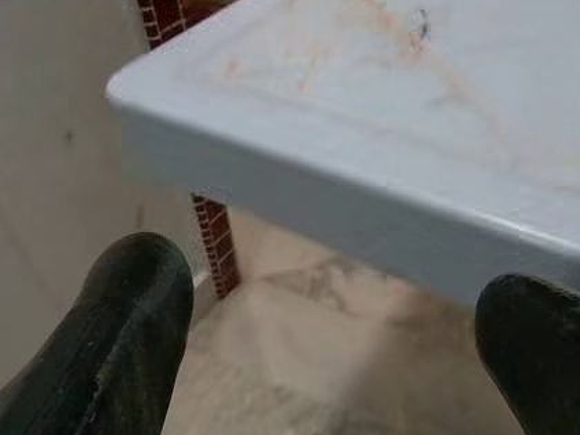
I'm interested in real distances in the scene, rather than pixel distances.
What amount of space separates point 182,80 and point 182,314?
0.646 ft

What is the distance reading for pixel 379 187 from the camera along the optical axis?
201mm

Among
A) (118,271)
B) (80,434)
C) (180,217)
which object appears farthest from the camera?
(180,217)

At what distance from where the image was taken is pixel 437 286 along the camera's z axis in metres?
0.20

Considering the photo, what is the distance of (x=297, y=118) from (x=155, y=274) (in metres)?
0.16

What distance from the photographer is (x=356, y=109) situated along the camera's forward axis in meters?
0.24

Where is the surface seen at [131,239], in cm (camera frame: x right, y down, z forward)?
(-2.7, 0.4, 9.6)

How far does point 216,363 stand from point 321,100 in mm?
813

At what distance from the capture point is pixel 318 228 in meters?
0.23

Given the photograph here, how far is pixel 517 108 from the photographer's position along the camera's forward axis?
0.23 m

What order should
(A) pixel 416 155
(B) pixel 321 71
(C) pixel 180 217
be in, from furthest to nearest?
1. (C) pixel 180 217
2. (B) pixel 321 71
3. (A) pixel 416 155

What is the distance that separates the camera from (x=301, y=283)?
43.29 inches

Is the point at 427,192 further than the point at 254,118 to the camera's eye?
No

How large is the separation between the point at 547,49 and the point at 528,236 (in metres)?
0.14

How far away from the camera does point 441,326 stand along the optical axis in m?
0.99

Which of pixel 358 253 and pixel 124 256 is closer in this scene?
pixel 124 256

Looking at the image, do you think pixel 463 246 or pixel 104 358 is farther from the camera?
pixel 463 246

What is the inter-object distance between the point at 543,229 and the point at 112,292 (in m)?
0.14

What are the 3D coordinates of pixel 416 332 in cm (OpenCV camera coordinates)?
(22.9, 20.8, 98.8)

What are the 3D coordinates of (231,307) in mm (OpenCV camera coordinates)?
(-114, 176, 1072)

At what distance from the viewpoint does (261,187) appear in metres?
0.23

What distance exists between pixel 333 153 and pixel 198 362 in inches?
33.12

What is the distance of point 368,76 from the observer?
261mm
